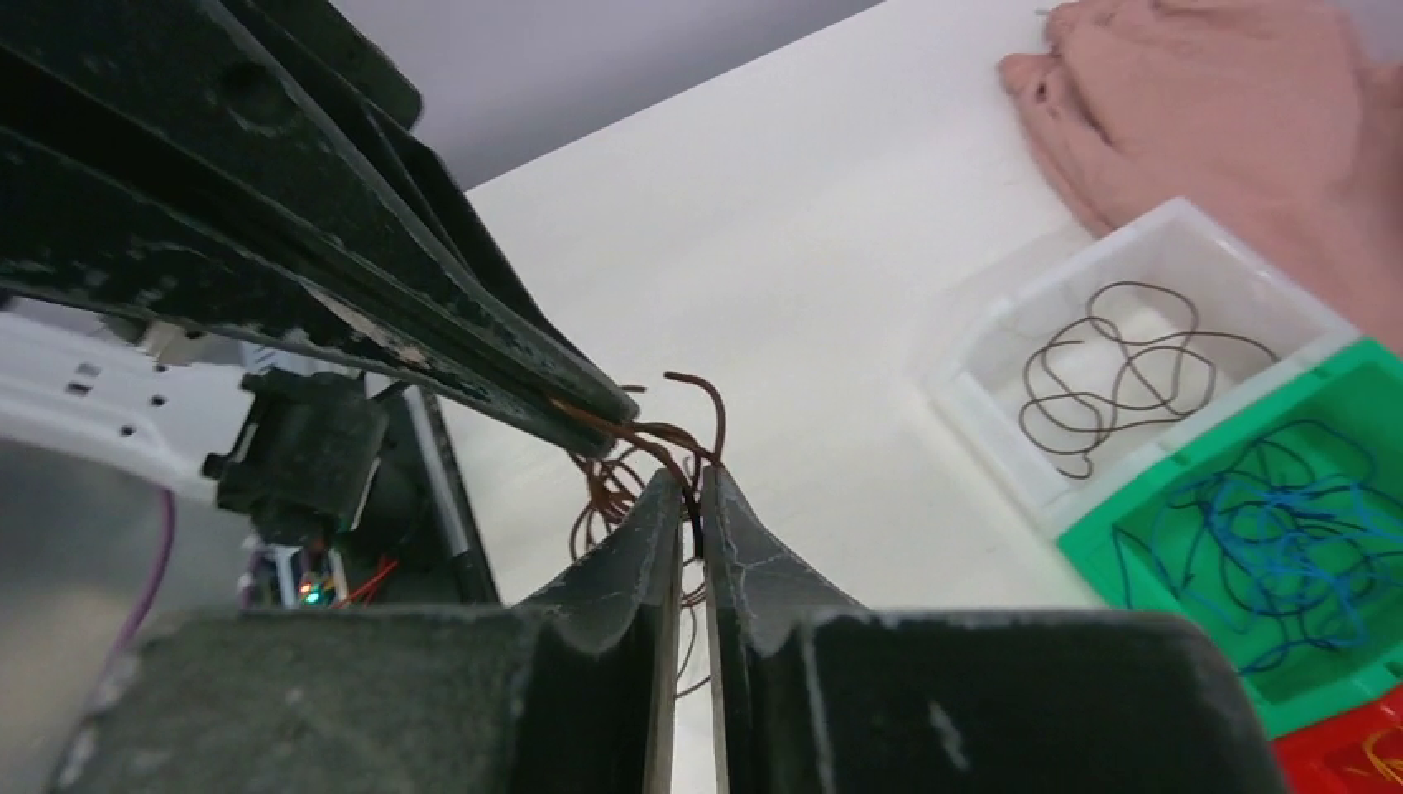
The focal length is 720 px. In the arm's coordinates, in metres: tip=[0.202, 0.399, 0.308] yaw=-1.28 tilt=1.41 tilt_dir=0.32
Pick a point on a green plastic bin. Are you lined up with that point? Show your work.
Green plastic bin: pixel (1347, 396)
Where the gripper would land if lowered vertically: (776, 687)
Offset right in the image ~ 0.312 m
Offset up in the image ~ 0.131 m
Image right, in the arm's axes = (cos(yaw), sin(yaw)) = (cos(-1.28), sin(-1.28)) = (0.287, -0.958)
Image up, in the arm's axes = (-sin(yaw), cos(yaw)) = (0.958, 0.287)
Move = offset right * image right + offset up * image up = 0.312 * (0.287, -0.958) + 0.131 * (0.958, 0.287) = (0.215, -0.261) m
New position = tip + move = (0.202, 0.399) + (0.215, -0.261) = (0.417, 0.138) m
Distance to move = sqrt(0.215**2 + (-0.261)**2) = 0.338 m
Lined up (within 0.02 m)? 0.338 >= 0.02, so no
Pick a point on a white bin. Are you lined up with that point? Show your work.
White bin: pixel (1177, 252)
Where the gripper would land if lowered vertically: (776, 687)
Offset right in the image ~ 0.258 m
Offset up in the image ~ 0.234 m
Image right, in the arm's axes = (cos(yaw), sin(yaw)) = (cos(-1.28), sin(-1.28)) = (0.287, -0.958)
Image up, in the arm's axes = (-sin(yaw), cos(yaw)) = (0.958, 0.287)
Move = offset right * image right + offset up * image up = 0.258 * (0.287, -0.958) + 0.234 * (0.958, 0.287) = (0.298, -0.180) m
New position = tip + move = (0.202, 0.399) + (0.298, -0.180) = (0.500, 0.219) m
Distance to move = sqrt(0.298**2 + (-0.180)**2) = 0.348 m
Lined up (within 0.02 m)? 0.348 >= 0.02, so no
